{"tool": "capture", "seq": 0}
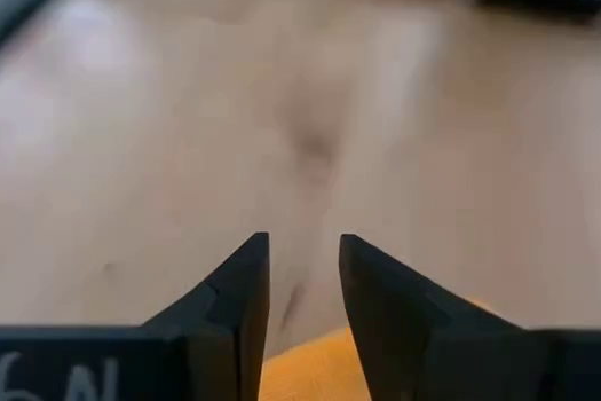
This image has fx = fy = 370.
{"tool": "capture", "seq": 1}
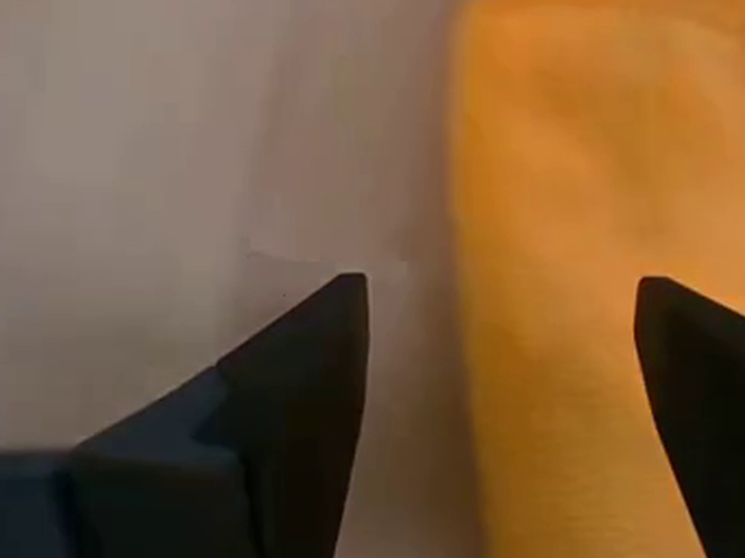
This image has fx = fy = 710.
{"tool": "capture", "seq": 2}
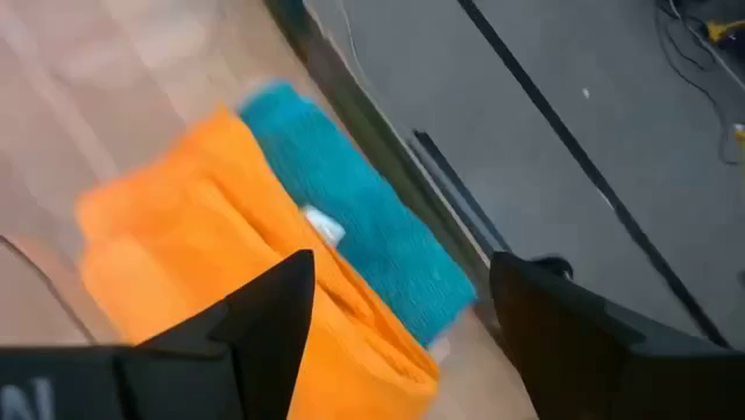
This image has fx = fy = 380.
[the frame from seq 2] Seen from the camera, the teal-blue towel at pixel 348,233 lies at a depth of 18 cm.
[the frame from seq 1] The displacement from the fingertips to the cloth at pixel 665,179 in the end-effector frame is 4 cm right, 1 cm up and 5 cm forward.
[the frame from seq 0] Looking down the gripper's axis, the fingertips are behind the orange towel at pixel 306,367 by 2 cm.
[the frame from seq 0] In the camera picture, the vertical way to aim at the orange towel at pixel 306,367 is down.
